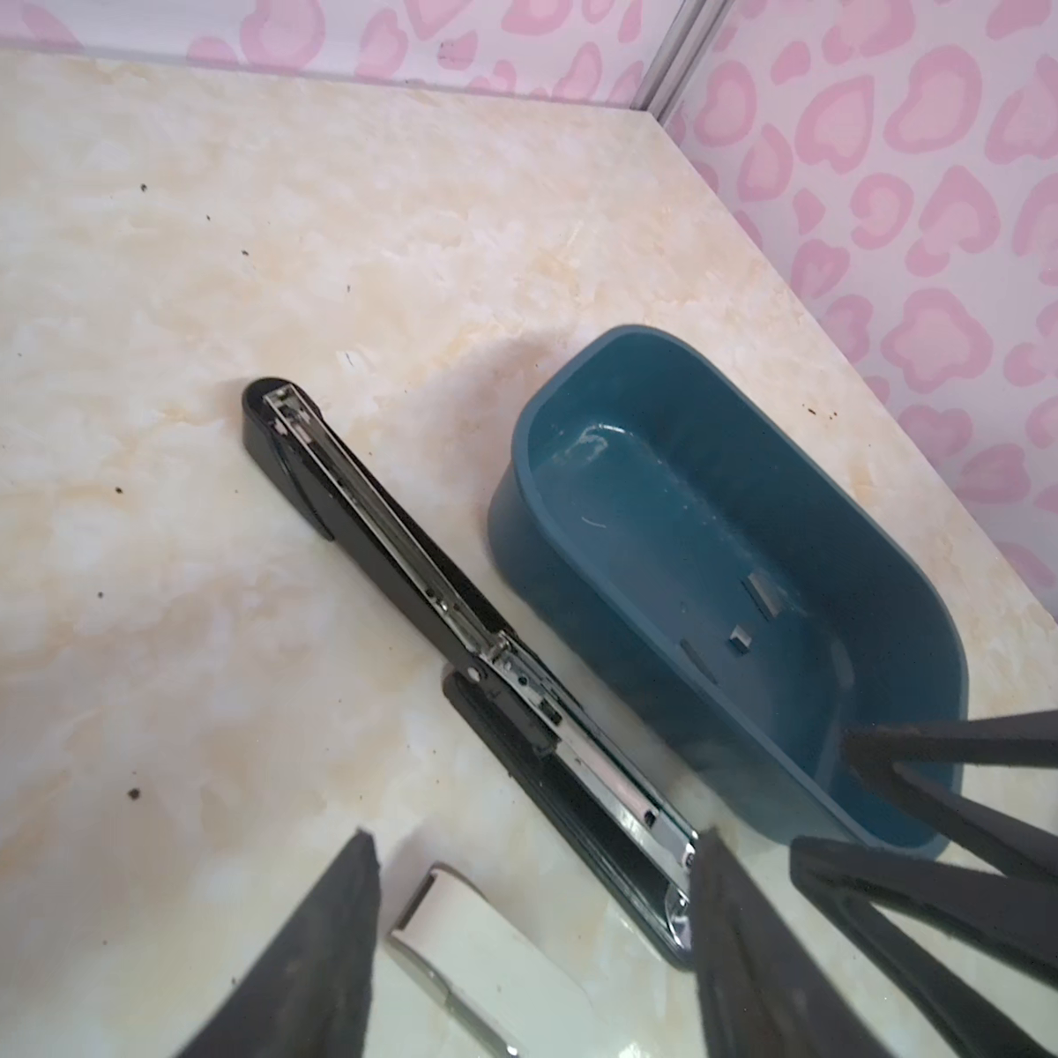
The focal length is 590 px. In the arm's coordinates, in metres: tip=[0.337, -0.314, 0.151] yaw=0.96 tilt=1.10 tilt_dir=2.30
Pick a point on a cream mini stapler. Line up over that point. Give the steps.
Cream mini stapler: pixel (484, 936)
Going straight down, the gripper lands at: (350, 913)
Error right in the image ≈ 0.035 m
Error up in the image ≈ -0.008 m
Image right, in the arm's axes = (cos(yaw), sin(yaw)) = (cos(0.96), sin(0.96)) = (0.574, 0.819)
Image up, in the arm's axes = (-sin(yaw), cos(yaw)) = (-0.819, 0.574)
Move = error right · image right + error up · image up = 0.035 · (0.574, 0.819) + (-0.008) · (-0.819, 0.574) = (0.027, 0.024) m
Goal = tip + move = (0.337, -0.314) + (0.027, 0.024) = (0.364, -0.290) m
Length of the move = √(0.027² + 0.024²) = 0.036 m
Already lined up (within 0.02 m)? 0.036 ≥ 0.02, so no
